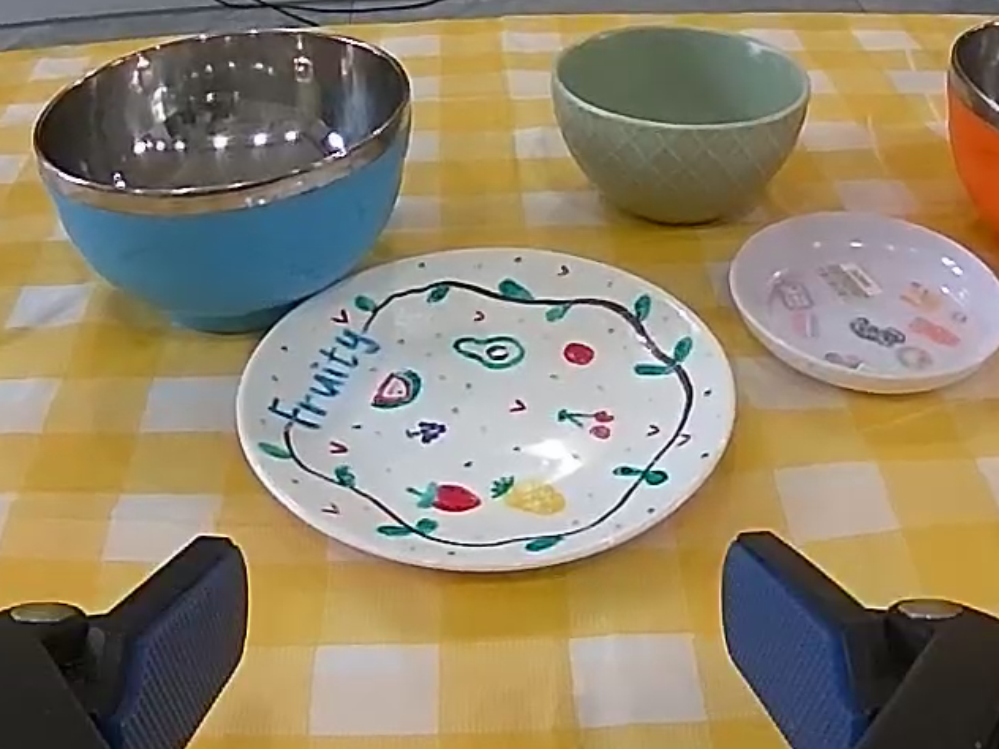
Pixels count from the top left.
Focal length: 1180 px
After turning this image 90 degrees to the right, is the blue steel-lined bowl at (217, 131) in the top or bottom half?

Top

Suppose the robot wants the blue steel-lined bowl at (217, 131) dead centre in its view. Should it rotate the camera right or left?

Left

